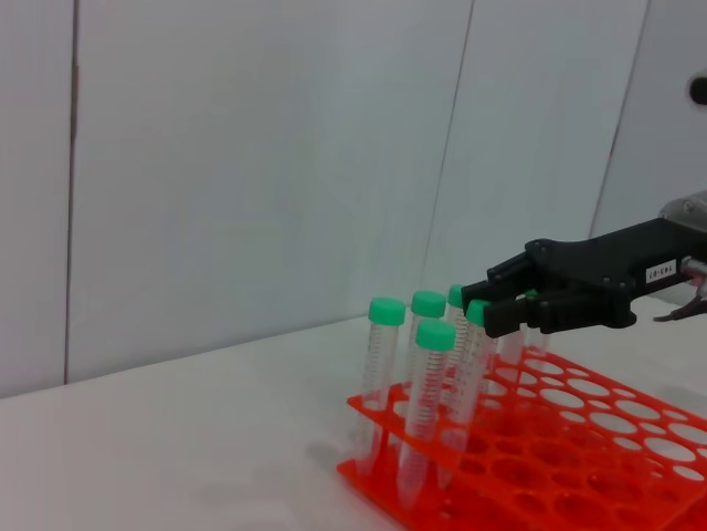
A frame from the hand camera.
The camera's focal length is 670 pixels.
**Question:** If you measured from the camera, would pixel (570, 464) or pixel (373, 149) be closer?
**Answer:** pixel (570, 464)

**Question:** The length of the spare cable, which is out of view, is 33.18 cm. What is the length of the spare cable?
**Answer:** 33.18 cm

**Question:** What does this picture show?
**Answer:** A black robotic gripper is reaching over capped clear tubes standing in a rack on a white surface.

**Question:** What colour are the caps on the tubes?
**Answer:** Green

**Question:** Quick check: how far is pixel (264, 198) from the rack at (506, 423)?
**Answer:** approximately 0.267 m

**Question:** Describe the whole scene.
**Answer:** A red rack with many round holes sits on a white surface, with several clear, green-capped tubes standing in it. A black gripper reaches in from the right, its fingers at one of the tubes. Pale, plain panels stand behind.

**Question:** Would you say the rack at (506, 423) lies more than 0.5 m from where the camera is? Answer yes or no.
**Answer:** no

